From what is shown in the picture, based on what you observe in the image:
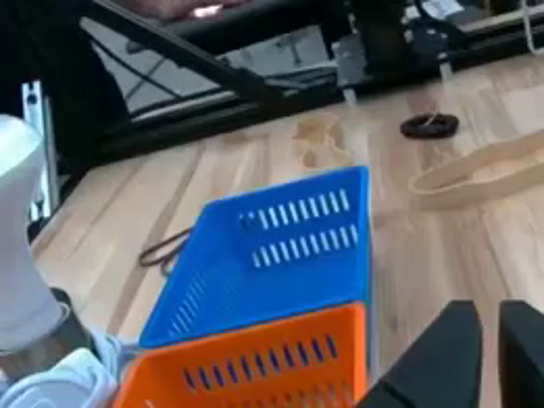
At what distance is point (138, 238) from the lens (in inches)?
24.06

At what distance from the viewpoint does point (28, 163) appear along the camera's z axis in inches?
12.31

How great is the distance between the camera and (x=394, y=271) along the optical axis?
42.9 cm

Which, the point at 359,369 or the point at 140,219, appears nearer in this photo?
the point at 359,369

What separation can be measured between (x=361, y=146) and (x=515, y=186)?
19.0cm

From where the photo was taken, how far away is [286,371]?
0.329 metres

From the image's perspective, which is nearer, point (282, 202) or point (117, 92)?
point (282, 202)

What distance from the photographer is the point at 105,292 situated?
0.542m

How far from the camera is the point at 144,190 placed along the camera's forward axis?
0.709 meters

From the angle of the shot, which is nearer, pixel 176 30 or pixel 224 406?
pixel 224 406

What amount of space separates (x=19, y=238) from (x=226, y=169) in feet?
1.220

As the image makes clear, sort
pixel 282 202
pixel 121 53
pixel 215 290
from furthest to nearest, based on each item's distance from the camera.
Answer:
pixel 121 53, pixel 282 202, pixel 215 290

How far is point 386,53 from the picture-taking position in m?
0.729

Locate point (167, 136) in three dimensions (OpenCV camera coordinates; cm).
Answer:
(-11.1, -7.6, 80.4)

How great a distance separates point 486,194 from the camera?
470 millimetres

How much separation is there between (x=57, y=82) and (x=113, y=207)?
0.177m

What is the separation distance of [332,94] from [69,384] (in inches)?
19.94

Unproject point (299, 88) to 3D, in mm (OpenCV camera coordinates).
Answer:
(33, -127, 759)

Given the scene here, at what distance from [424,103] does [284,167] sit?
15.8 cm

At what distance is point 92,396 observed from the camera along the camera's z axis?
310 millimetres

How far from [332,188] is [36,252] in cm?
32.2

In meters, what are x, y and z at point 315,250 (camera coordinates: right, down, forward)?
(0.031, 0.032, 0.467)

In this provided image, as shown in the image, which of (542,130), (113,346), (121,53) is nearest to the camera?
(113,346)
